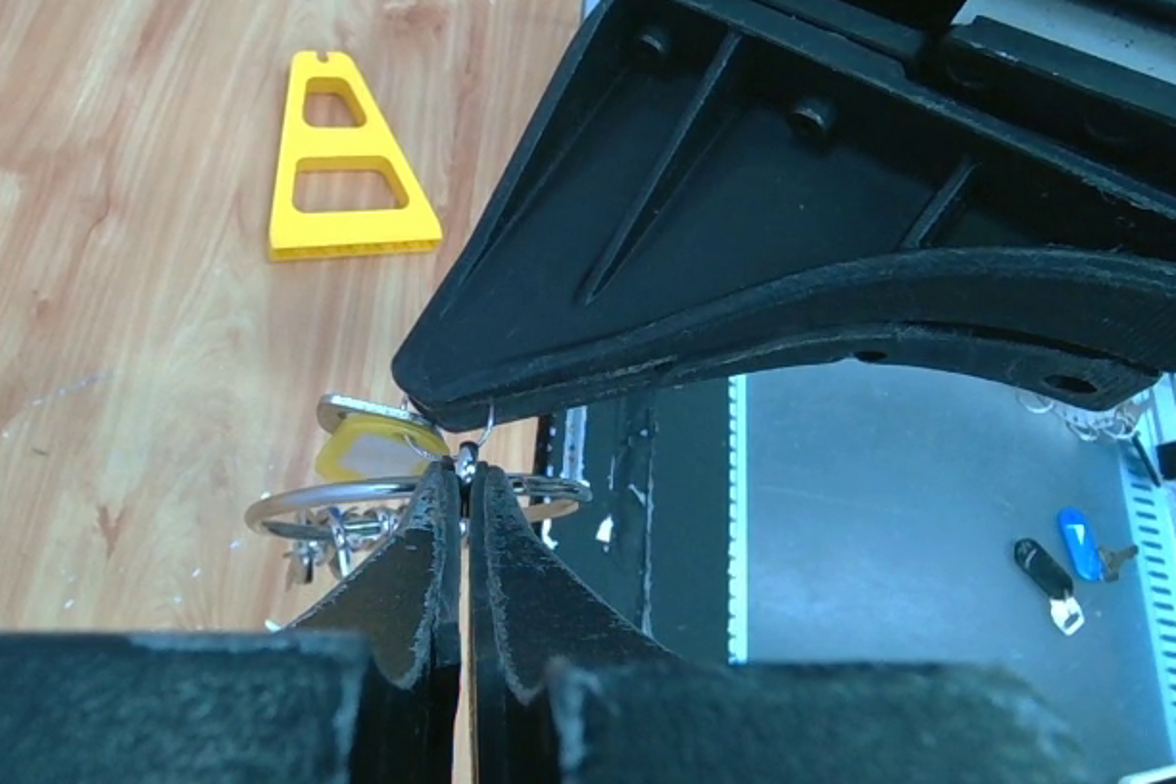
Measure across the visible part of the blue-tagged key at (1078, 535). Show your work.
Physical size: about 5.1 cm
Endpoints: (1069, 507), (1093, 580)
Size in pixels = sqrt((1093 - 1069)^2 + (580 - 507)^2) = 77 px
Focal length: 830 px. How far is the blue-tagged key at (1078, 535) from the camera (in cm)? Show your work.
Depth = focal length * physical size / size in pixels = 830 * 5.1 / 77 = 55.0 cm
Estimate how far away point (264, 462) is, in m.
0.410
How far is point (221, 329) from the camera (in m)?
0.424
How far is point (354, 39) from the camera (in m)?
0.509
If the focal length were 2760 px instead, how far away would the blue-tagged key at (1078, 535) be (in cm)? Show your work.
Depth = focal length * physical size / size in pixels = 2760 * 5.1 / 77 = 182.8 cm
